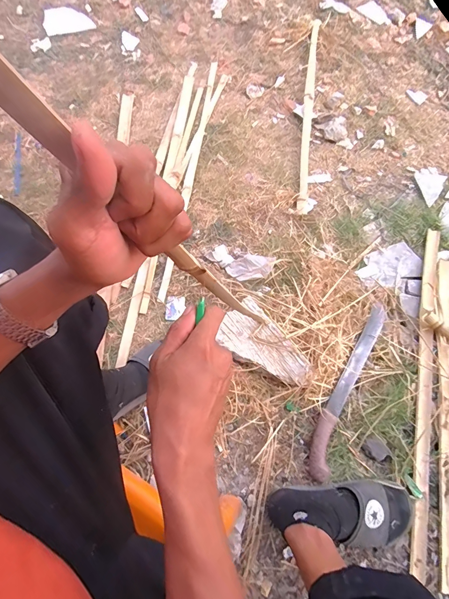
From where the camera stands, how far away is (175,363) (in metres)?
0.270

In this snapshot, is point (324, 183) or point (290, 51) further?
point (290, 51)

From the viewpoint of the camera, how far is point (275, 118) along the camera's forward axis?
100.1 cm

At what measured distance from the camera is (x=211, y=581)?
23.2cm

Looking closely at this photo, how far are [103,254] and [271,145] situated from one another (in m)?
0.918

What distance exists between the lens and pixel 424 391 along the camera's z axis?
688mm

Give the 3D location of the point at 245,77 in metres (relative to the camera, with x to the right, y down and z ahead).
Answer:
(0.069, -0.720, 1.042)

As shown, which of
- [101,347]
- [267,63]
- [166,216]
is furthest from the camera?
[267,63]

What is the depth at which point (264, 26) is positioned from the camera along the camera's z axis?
44.27 inches

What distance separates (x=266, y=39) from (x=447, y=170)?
744 millimetres

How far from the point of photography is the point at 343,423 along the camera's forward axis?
68.0 cm

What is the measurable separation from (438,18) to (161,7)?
0.986 m

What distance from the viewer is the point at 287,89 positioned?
104.2 cm

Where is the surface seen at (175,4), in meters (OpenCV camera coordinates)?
(-0.173, -1.050, 1.146)

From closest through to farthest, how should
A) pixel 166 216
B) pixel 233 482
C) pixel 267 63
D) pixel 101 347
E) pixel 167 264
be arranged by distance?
pixel 166 216 < pixel 233 482 < pixel 101 347 < pixel 167 264 < pixel 267 63

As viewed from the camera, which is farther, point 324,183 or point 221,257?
point 324,183

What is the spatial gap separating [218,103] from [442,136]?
691 mm

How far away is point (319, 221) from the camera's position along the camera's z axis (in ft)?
2.803

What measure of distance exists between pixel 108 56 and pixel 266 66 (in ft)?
1.729

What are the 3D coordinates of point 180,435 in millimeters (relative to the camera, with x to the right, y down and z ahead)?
(-35, 108, 257)

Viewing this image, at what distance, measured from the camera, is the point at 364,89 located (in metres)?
1.049

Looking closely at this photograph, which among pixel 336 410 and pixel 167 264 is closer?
pixel 336 410

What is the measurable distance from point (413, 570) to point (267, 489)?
28.5 cm
